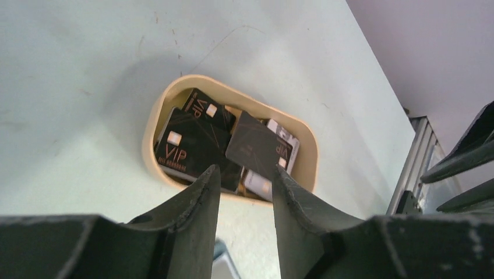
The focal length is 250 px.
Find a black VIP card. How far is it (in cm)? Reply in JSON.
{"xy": [258, 149], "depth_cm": 26.7}
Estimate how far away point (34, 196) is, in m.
0.179
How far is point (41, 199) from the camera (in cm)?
18.1
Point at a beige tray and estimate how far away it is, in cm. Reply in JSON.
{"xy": [225, 95], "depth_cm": 24.7}
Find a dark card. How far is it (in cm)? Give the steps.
Position in the image: (191, 148)
Edge pixels: (159, 135), (239, 171)
Apparent size = sqrt((239 - 159)^2 + (171 - 135)^2) = 88 px
Physical size ≈ 8.2 cm
Distance from the camera = focal length * physical size / apparent size = 250 * 8.2 / 88 = 23.3 cm
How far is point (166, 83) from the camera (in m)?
0.244
